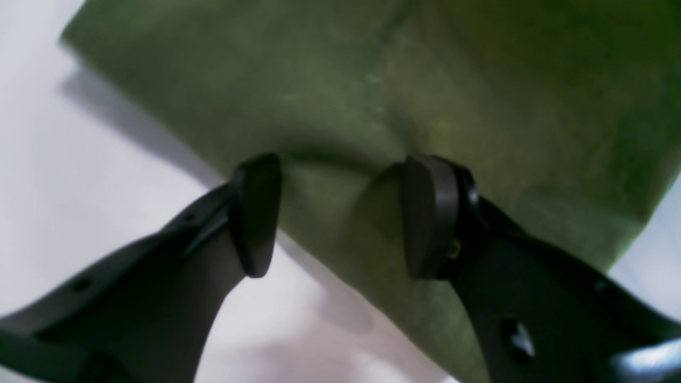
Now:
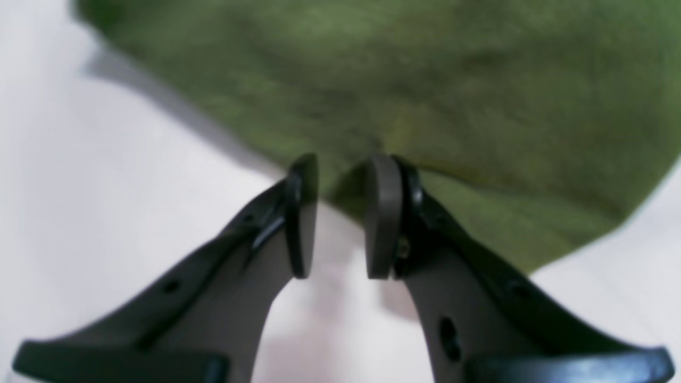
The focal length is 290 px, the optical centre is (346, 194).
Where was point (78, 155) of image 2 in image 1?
[55, 41]
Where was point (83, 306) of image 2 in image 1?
[37, 213]
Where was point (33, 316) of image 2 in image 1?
out of view
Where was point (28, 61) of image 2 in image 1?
out of view
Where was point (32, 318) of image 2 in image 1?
out of view
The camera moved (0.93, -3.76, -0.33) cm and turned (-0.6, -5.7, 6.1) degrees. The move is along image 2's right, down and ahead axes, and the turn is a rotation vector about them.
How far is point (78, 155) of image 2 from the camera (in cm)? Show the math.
Same point in image 1: (55, 41)
Lens distortion: too large to triangulate
Depth: about 14.4 cm
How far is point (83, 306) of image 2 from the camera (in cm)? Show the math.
Same point in image 1: (37, 213)
Lens distortion: too large to triangulate
Depth: about 15.4 cm
